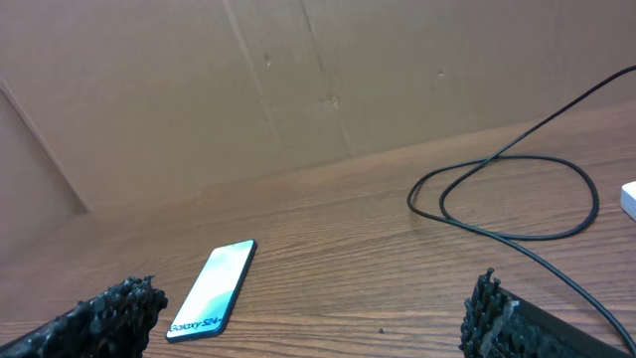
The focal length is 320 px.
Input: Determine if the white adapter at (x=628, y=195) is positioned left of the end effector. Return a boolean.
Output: false
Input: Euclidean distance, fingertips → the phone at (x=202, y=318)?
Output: 33.0 cm, roughly.
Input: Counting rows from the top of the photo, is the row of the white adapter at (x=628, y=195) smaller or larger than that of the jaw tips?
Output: The row number is smaller for the white adapter at (x=628, y=195).
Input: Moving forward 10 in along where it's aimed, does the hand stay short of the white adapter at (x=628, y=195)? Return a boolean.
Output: false
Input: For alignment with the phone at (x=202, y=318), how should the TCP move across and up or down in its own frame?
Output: Aligning the claw with the phone at (x=202, y=318) in the end effector's frame takes 13.1 cm left and 23.1 cm down.
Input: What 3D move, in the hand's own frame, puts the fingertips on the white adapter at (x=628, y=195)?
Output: Shift 29.3 cm right, 6.8 cm down and 19.6 cm forward.
